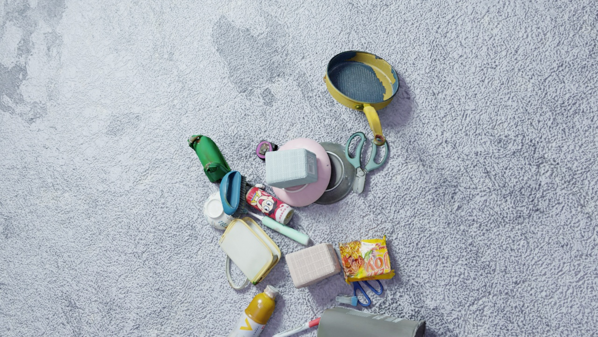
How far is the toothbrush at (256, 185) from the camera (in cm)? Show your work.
Edges: (211, 182), (265, 188)
True span across the view ≈ 16.0 cm
Span in the image = √((265 - 211)² + (188 - 182)²) = 54 px
Focal length ≈ 430 px
Depth = focal length × true span / span in the image = 430 × 16.0 / 54 = 127.4 cm
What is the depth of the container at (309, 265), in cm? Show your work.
Edges: (289, 272), (337, 256)
True span across the view ≈ 13.0 cm
Span in the image = √((337 - 289)² + (272 - 256)²) = 51 px
Depth = focal length × true span / span in the image = 430 × 13.0 / 51 = 109.6 cm
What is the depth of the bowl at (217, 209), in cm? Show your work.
Edges: (208, 197), (225, 228)
True span across the view ≈ 10.2 cm
Span in the image = √((225 - 208)² + (228 - 197)²) = 35 px
Depth = focal length × true span / span in the image = 430 × 10.2 / 35 = 125.3 cm
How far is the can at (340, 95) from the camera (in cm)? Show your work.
Edges: (323, 78), (362, 110)
True span across the view ≈ 14.1 cm
Span in the image = √((362 - 323)² + (110 - 78)²) = 50 px
Depth = focal length × true span / span in the image = 430 × 14.1 / 50 = 121.3 cm
